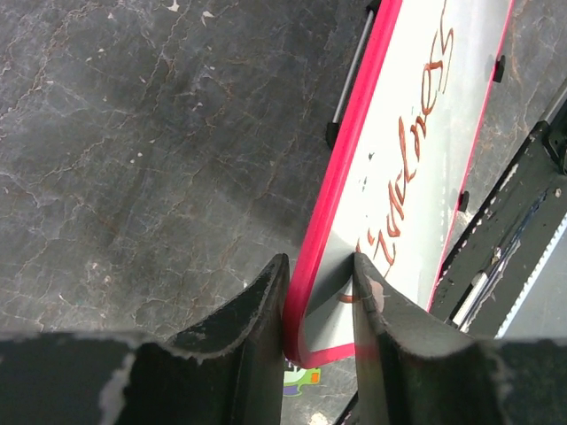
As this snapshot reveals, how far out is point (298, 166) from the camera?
1.123ft

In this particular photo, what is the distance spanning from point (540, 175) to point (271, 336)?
49.5 centimetres

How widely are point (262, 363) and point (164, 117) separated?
264 mm

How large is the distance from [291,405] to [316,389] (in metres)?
0.028

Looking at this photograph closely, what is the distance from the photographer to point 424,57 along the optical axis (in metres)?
0.159

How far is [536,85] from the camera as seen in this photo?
44.6 cm

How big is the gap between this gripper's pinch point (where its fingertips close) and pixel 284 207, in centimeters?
19.3

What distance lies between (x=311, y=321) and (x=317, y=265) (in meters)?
0.020

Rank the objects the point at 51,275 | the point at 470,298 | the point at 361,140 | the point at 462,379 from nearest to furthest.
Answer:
1. the point at 462,379
2. the point at 361,140
3. the point at 51,275
4. the point at 470,298

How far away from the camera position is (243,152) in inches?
12.81

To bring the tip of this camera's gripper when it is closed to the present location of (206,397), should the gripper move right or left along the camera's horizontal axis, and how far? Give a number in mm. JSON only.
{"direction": "left", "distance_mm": 25}

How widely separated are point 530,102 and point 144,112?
438 mm

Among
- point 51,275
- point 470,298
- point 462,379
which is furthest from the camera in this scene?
point 470,298

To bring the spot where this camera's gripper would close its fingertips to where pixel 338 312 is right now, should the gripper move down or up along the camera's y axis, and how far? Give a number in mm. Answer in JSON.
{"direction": "down", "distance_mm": 18}

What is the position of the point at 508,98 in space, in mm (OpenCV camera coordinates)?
(269, -136, 429)

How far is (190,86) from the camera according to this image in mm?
310

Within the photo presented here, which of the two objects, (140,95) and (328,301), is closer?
(328,301)

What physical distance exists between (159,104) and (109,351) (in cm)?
29.5

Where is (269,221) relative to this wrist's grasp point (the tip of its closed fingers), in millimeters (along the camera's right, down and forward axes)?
(-25, -11, 187)

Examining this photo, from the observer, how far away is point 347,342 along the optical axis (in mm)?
155

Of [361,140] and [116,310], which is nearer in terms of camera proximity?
[361,140]

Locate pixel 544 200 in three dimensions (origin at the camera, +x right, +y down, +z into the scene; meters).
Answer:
(0.332, -0.015, 0.452)

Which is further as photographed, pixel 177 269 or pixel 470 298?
pixel 470 298

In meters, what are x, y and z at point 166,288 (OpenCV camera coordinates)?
(-0.090, 0.059, 0.309)

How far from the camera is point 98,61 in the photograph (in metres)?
0.289

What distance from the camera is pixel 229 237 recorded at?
0.324m

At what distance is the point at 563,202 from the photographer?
0.465 m
